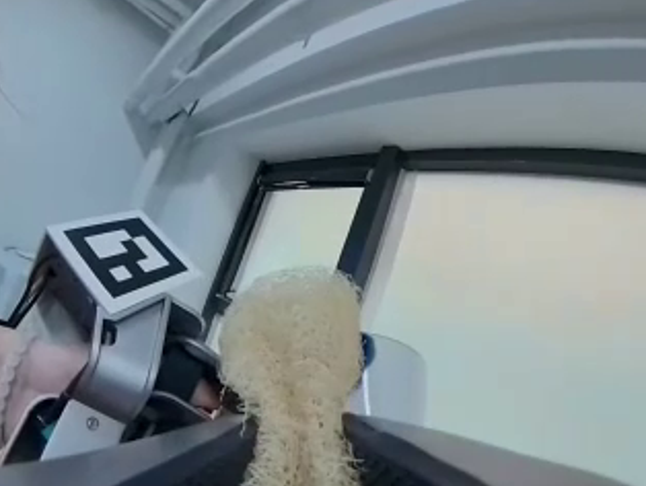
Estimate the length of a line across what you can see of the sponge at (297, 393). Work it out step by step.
Physical size ≈ 4.0 cm
Edges: (237, 393), (352, 393)
Size in the image = 352 - 237 = 115 px
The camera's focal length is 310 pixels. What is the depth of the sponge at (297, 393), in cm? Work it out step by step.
Distance = focal length * physical size / size in the image = 310 * 4.0 / 115 = 10.8 cm
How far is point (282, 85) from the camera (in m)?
1.348
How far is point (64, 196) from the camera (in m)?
1.785
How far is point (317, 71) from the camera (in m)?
1.152
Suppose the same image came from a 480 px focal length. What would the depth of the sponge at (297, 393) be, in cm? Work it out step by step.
Distance = focal length * physical size / size in the image = 480 * 4.0 / 115 = 16.7 cm
